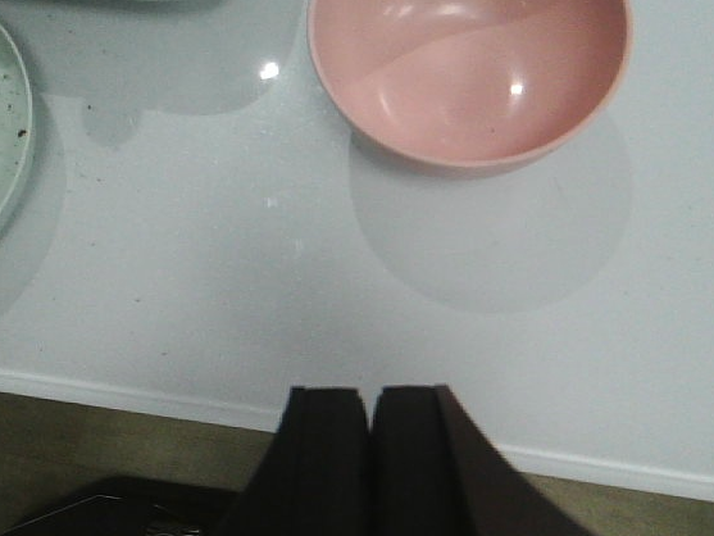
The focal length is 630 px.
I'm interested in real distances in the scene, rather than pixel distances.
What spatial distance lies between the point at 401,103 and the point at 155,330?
0.160m

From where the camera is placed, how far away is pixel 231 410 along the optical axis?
283mm

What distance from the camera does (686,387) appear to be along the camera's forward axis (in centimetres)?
27.9

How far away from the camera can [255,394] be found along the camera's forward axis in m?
0.286

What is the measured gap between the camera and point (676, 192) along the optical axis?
0.304m

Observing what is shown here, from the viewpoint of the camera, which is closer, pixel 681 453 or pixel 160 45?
pixel 681 453

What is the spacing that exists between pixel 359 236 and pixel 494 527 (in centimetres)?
23.7

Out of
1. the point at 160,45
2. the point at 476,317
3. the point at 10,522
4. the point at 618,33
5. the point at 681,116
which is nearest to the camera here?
the point at 618,33

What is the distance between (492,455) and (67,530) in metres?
0.983

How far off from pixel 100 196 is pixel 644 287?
0.863 feet

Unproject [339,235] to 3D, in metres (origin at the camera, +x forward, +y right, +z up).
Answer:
(0.305, -0.009, 0.016)

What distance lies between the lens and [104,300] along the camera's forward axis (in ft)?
0.982

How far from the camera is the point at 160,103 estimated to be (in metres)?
0.327

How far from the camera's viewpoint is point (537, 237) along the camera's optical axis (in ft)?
0.984

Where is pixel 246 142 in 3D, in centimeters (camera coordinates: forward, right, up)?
(32.0, -5.6, 6.3)

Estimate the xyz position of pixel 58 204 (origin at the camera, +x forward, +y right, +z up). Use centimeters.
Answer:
(31.2, -14.6, 3.1)

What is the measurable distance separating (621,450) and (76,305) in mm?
254

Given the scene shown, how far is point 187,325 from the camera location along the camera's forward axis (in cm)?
29.5

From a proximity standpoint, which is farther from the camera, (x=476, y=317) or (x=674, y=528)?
(x=674, y=528)

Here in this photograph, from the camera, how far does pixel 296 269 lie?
30.1 centimetres

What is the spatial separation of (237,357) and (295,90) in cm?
14.0

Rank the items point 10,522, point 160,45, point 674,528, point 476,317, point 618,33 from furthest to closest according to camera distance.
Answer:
1. point 10,522
2. point 674,528
3. point 160,45
4. point 476,317
5. point 618,33
